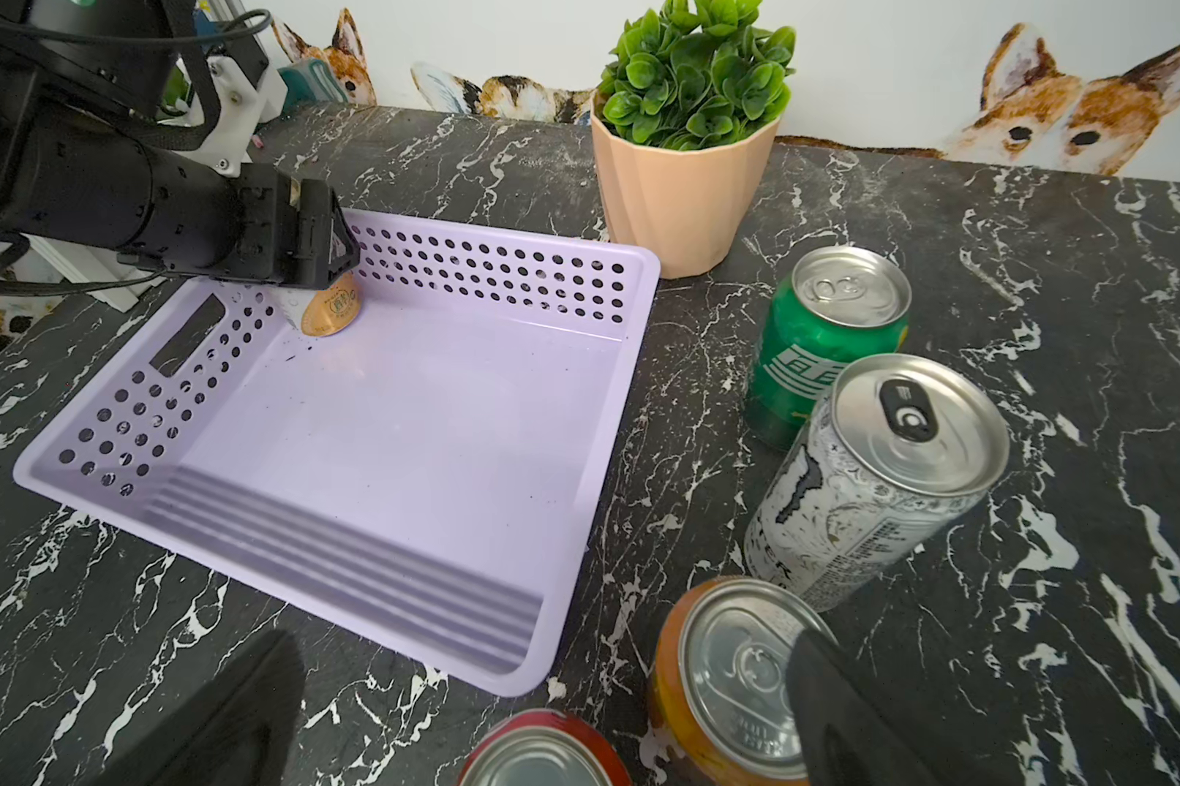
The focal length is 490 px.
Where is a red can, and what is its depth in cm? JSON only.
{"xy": [543, 758], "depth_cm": 15.8}
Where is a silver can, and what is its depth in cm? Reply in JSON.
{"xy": [899, 453], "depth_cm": 16.8}
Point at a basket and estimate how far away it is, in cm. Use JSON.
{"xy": [372, 469], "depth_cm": 35.8}
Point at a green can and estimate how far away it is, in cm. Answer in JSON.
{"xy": [840, 301], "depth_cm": 24.7}
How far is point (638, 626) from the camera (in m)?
0.28
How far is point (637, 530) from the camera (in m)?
0.31
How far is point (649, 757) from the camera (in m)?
0.24
